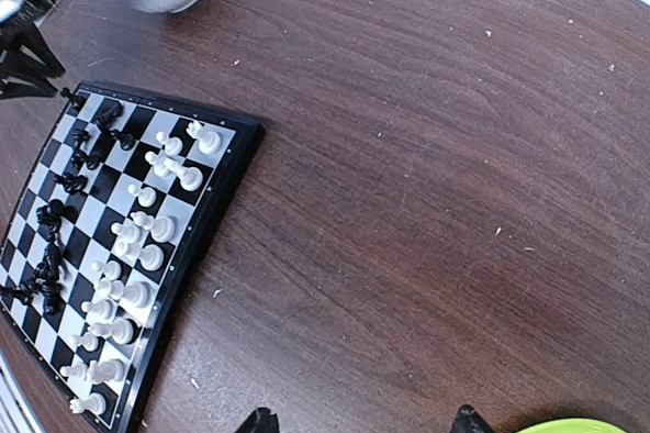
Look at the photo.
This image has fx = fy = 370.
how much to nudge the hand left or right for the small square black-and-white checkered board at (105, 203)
21.8 cm left, more or less.

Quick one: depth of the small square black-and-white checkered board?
About 27.1 cm.

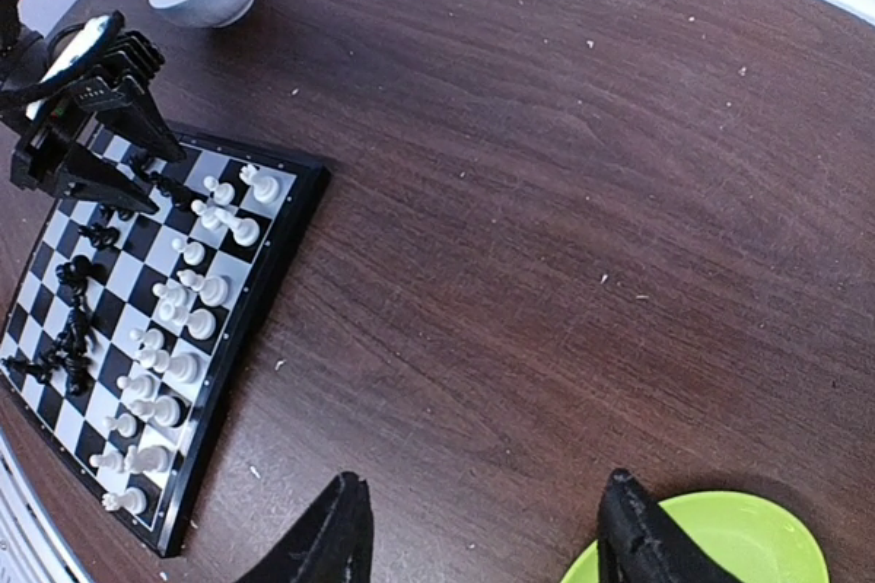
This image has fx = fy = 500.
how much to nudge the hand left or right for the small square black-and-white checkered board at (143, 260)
23.9 cm left, more or less.

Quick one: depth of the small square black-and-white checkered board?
About 30.1 cm.

